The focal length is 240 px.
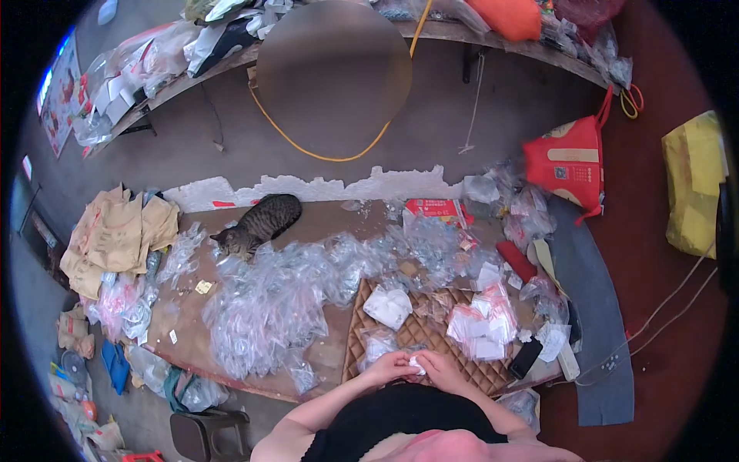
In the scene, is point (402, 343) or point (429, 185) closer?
point (402, 343)

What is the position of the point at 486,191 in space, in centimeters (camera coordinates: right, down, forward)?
(46.2, -18.5, 88.5)

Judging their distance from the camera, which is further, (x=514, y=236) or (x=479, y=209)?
(x=479, y=209)

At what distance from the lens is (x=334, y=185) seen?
1.056 m

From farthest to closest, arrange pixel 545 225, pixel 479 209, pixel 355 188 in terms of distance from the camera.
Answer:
1. pixel 355 188
2. pixel 479 209
3. pixel 545 225

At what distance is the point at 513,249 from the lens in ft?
2.840

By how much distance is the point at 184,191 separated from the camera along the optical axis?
41.54 inches

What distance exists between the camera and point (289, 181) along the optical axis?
1.050 metres

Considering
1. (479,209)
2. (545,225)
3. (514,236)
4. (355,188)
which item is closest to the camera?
(545,225)

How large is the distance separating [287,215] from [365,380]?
78.9 cm

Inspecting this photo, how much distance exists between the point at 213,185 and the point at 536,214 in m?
1.538

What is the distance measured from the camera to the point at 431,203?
1066 millimetres

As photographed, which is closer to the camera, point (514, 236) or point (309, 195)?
point (514, 236)

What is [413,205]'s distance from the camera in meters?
1.056

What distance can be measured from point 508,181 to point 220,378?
1.427 metres

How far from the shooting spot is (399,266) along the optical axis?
881 mm

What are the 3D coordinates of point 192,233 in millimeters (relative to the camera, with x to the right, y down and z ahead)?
(-1044, -17, 1070)

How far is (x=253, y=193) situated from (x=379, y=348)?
948 mm

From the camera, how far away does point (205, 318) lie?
76.7cm

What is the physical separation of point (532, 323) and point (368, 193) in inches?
35.38

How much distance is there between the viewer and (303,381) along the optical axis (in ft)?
2.088

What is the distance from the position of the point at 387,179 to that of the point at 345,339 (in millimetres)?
680

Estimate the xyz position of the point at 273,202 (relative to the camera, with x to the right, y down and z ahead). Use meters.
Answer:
(-0.451, -0.153, 0.987)
